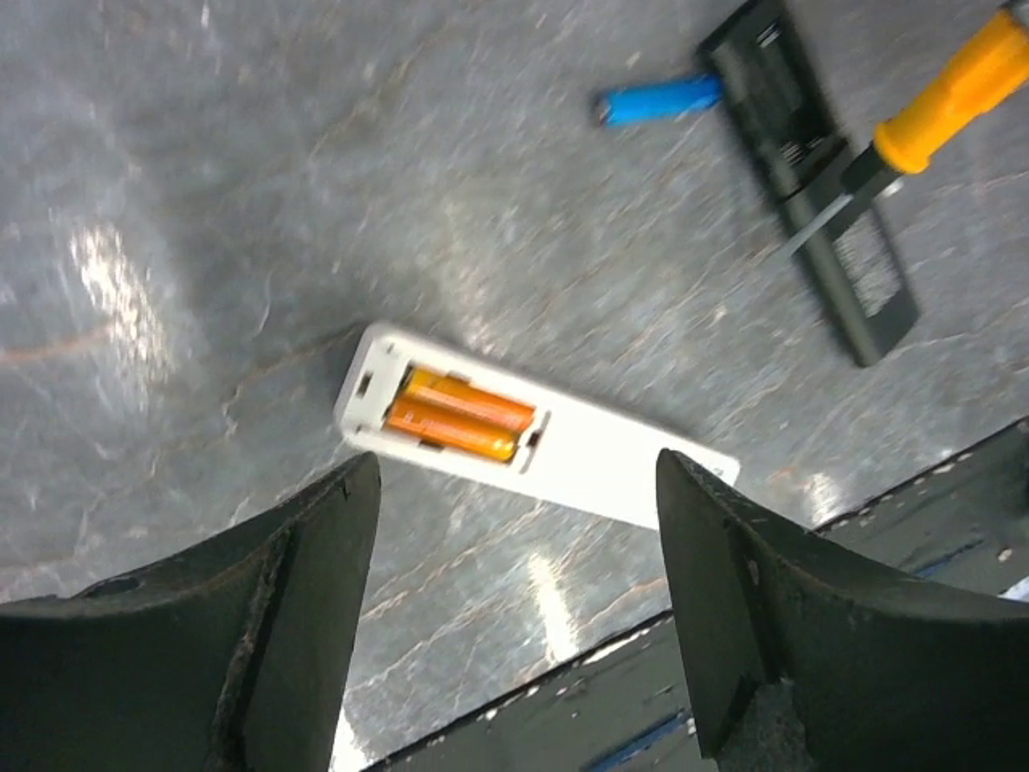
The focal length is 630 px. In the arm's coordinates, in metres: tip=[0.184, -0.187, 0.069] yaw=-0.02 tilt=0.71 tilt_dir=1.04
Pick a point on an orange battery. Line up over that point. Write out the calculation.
Orange battery: pixel (426, 386)
Going straight down, the gripper lands at: (456, 415)
Gap right in the image: about -0.008 m
Gap up in the image: about 0.011 m
Image right, in the arm's axes = (cos(yaw), sin(yaw)) = (cos(-0.02), sin(-0.02)) = (1.000, -0.020)
Image up, in the arm's axes = (-sin(yaw), cos(yaw)) = (0.020, 1.000)
Move = gap right * image right + gap up * image up = -0.008 * (1.000, -0.020) + 0.011 * (0.020, 1.000) = (-0.008, 0.011) m
Target = tip + move = (0.184, -0.187) + (-0.008, 0.011) = (0.176, -0.176) m
Distance to move = sqrt((-0.008)^2 + 0.011^2) = 0.014 m
Lined up already (within 0.02 m)? 0.014 < 0.02, so yes
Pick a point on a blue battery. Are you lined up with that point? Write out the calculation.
Blue battery: pixel (692, 95)
Going straight down, the gripper lands at: (456, 415)
Gap right in the image: about 0.086 m
Gap up in the image: about 0.097 m
Image right, in the arm's axes = (cos(yaw), sin(yaw)) = (cos(-0.02), sin(-0.02)) = (1.000, -0.020)
Image up, in the arm's axes = (-sin(yaw), cos(yaw)) = (0.020, 1.000)
Move = gap right * image right + gap up * image up = 0.086 * (1.000, -0.020) + 0.097 * (0.020, 1.000) = (0.088, 0.095) m
Target = tip + move = (0.184, -0.187) + (0.088, 0.095) = (0.272, -0.092) m
Distance to move = sqrt(0.088^2 + 0.095^2) = 0.129 m
Lined up (within 0.02 m)? 0.129 >= 0.02, so no
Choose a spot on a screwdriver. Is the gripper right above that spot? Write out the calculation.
Screwdriver: pixel (988, 71)
Going straight down, the gripper lands at: (456, 415)
Gap right in the image: about 0.123 m
Gap up in the image: about 0.093 m
Image right, in the arm's axes = (cos(yaw), sin(yaw)) = (cos(-0.02), sin(-0.02)) = (1.000, -0.020)
Image up, in the arm's axes = (-sin(yaw), cos(yaw)) = (0.020, 1.000)
Move = gap right * image right + gap up * image up = 0.123 * (1.000, -0.020) + 0.093 * (0.020, 1.000) = (0.125, 0.091) m
Target = tip + move = (0.184, -0.187) + (0.125, 0.091) = (0.309, -0.096) m
Distance to move = sqrt(0.125^2 + 0.091^2) = 0.155 m
Lined up (within 0.02 m)? 0.155 >= 0.02, so no
